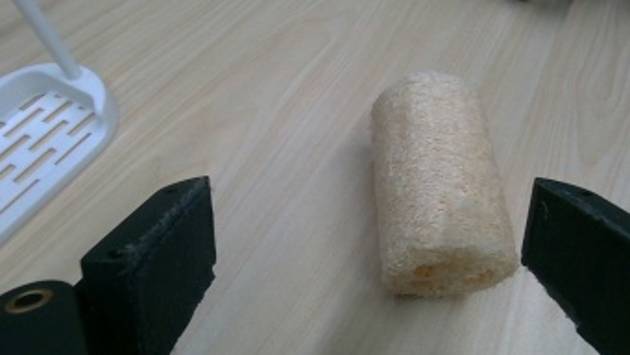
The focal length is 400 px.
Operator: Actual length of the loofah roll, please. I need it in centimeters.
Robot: Approximately 8.9 cm
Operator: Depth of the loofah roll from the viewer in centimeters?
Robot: Approximately 13.9 cm
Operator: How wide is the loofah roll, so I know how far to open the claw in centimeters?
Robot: Approximately 4.8 cm
